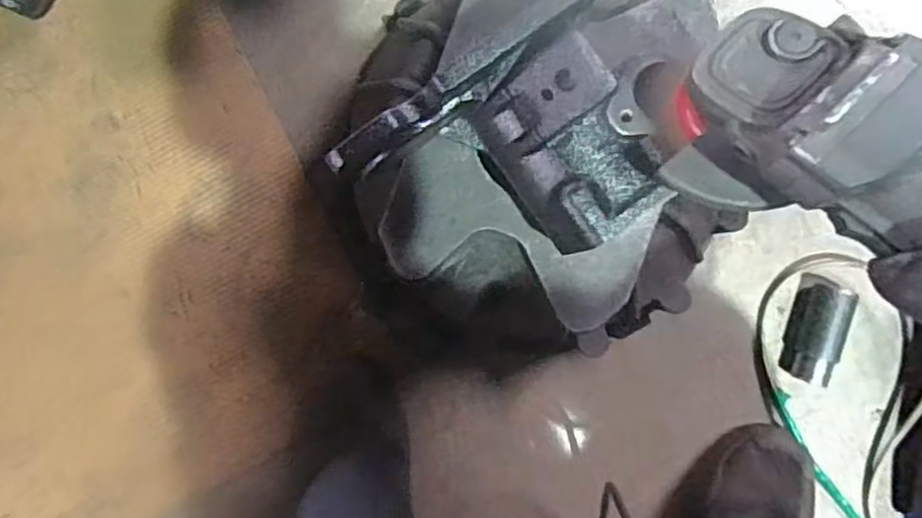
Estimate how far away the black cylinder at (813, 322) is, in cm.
58.8
